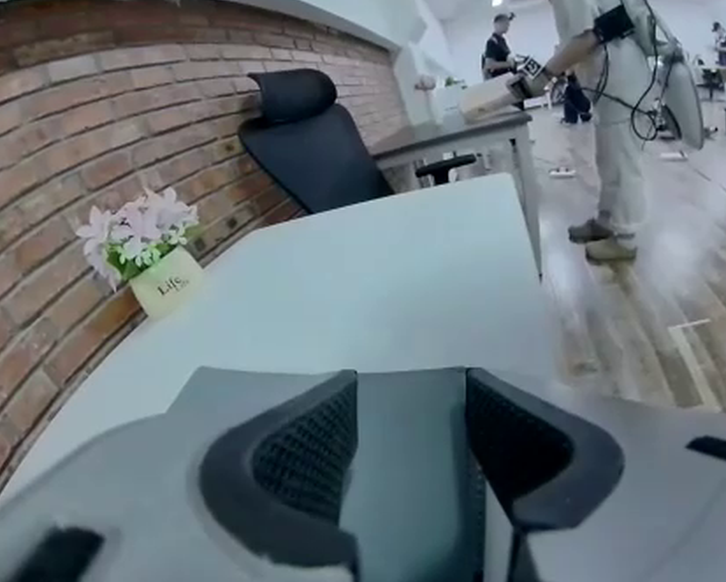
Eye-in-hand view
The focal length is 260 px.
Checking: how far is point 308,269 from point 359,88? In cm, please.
about 147.8 cm
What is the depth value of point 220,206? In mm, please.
about 644 mm
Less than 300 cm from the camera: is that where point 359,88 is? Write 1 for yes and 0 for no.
1
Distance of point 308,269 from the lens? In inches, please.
about 13.3 in
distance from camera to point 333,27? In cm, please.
about 95.1 cm
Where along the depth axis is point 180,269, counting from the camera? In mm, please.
about 420 mm
